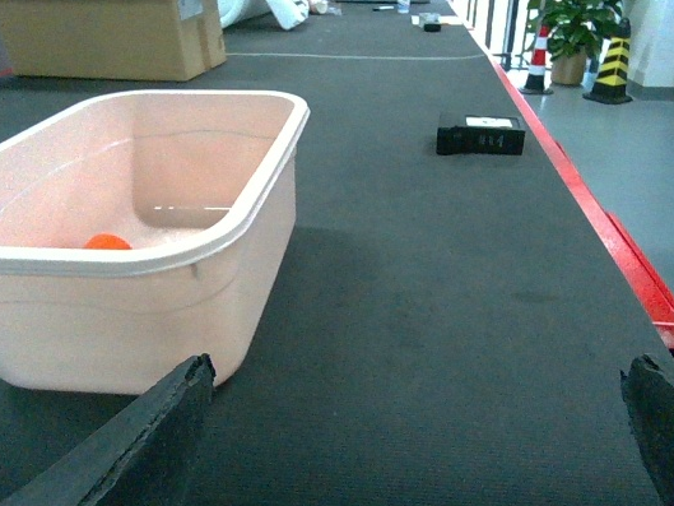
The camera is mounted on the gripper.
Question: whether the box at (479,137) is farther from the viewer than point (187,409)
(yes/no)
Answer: yes

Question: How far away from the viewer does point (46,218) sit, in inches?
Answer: Roughly 18.3 in from the viewpoint.

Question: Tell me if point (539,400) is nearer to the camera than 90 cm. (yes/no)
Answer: yes

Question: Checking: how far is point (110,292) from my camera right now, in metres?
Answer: Point (110,292) sits about 0.303 m away.

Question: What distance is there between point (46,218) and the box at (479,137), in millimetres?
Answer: Looks like 609 mm.

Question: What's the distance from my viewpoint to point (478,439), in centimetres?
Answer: About 34.7 cm.

